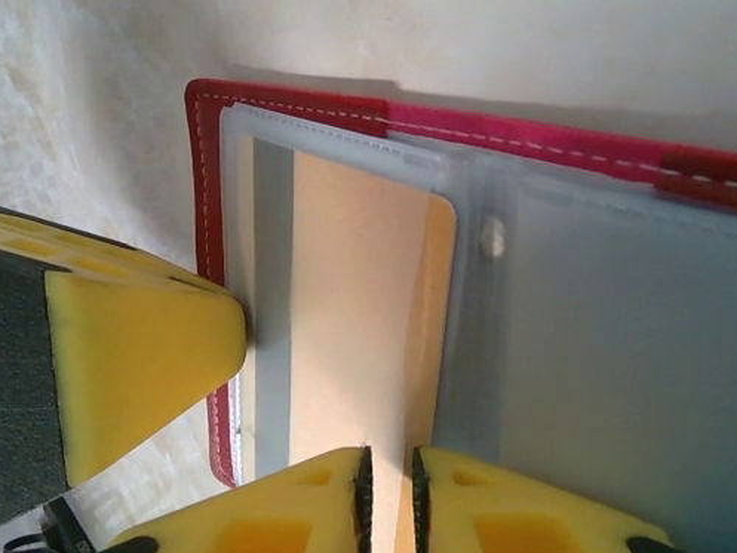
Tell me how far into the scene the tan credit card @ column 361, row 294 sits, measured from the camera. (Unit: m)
0.101 m
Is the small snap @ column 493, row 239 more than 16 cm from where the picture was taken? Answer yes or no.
no
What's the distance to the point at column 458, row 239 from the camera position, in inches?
3.4 in
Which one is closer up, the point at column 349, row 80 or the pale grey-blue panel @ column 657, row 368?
the pale grey-blue panel @ column 657, row 368
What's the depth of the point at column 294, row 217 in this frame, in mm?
110 mm
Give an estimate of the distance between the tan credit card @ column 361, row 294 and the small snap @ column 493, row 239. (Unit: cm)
2.8 cm
